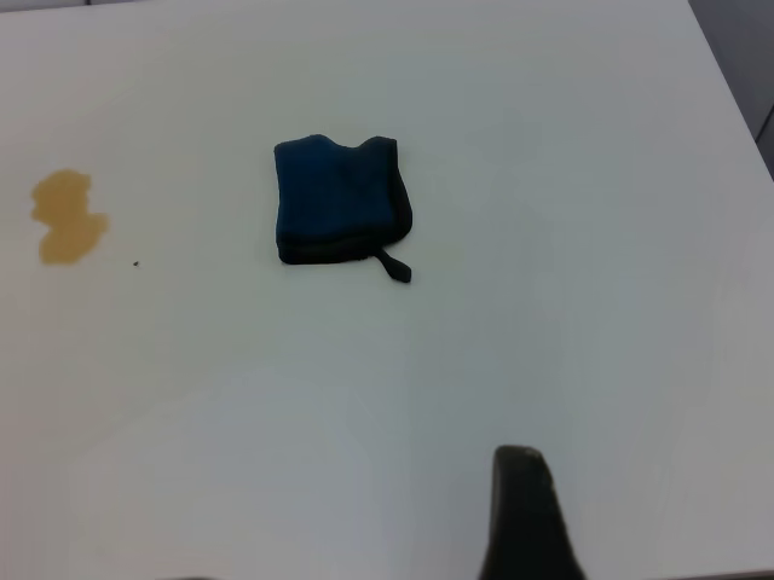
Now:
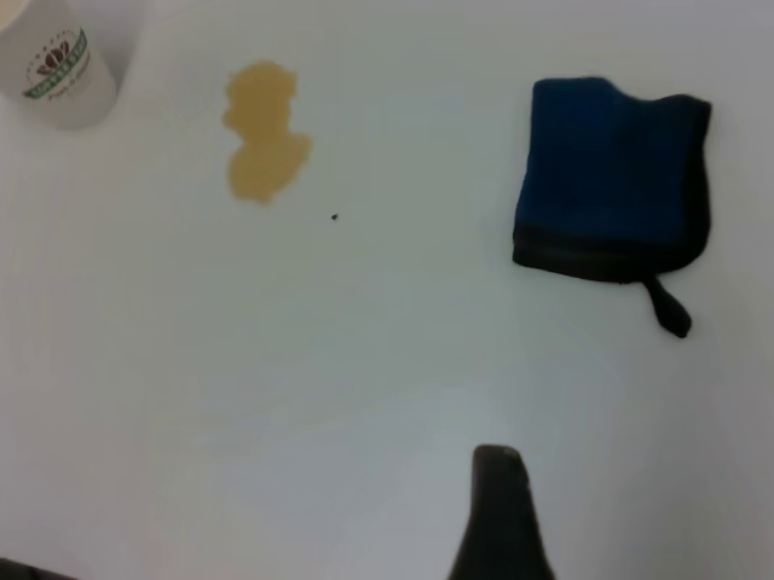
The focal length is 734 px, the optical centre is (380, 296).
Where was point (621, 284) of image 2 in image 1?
[360, 260]
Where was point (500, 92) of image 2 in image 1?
[251, 161]
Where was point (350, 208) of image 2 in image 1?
[147, 254]
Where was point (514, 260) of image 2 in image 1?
[282, 261]
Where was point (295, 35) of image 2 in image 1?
[85, 150]
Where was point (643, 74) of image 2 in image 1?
[349, 135]
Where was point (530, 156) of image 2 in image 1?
[279, 191]
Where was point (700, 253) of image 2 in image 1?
[409, 230]
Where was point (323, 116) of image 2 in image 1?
[116, 198]
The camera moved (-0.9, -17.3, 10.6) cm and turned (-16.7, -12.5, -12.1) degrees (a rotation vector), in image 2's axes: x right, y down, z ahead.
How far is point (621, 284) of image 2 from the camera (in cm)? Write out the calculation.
Same point in image 1: (360, 260)
Lens distortion: small
With the camera's turn undone = (360, 260) rotated by (16.7, 12.5, 12.1) degrees = (558, 48)
Disparity in y = 48 − 284 = -236 px
Pixels from centre = 48 − 296 = -248 px
Depth = (focal length × move down − pixels from centre × move ahead) ÷ disparity = (734 × (-17.3) − (-248) × 10.6) ÷ (-236) = (-12698.2 − (-2628.8)) ÷ (-236) = -10069.4 ÷ (-236) = 42.7 cm
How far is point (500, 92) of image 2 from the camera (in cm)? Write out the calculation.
Same point in image 1: (251, 161)
Lens distortion: small
With the camera's turn undone = (251, 161) rotated by (16.7, 12.5, 12.1) degrees = (466, -86)
Disparity in y = -86 − 92 = -178 px
Pixels from centre = -86 − 296 = -382 px
Depth = (focal length × move down − pixels from centre × move ahead) ÷ disparity = (734 × (-17.3) − (-382) × 10.6) ÷ (-178) = (-12698.2 − (-4049.2)) ÷ (-178) = -8649 ÷ (-178) = 48.6 cm
